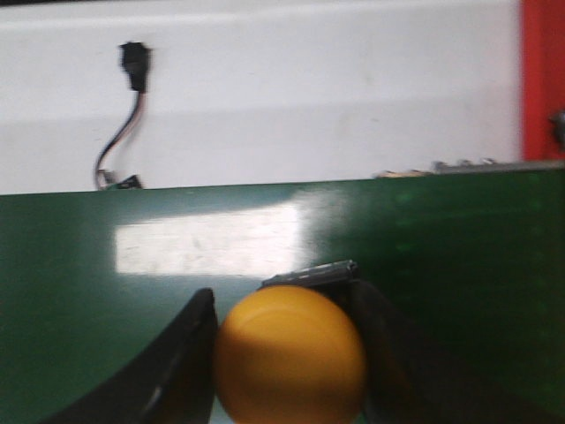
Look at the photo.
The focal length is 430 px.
> The small black connector @ (136, 53) — real length?
A: 2.2 cm B: 3.7 cm
B
> From this photo, how wide is the small black connector @ (136, 53)?
A: 3.8 cm B: 2.0 cm
B
> What distance is the small black connector @ (136, 53) from the camera at?
A: 11.3 cm B: 24.3 cm C: 35.6 cm D: 16.6 cm
C
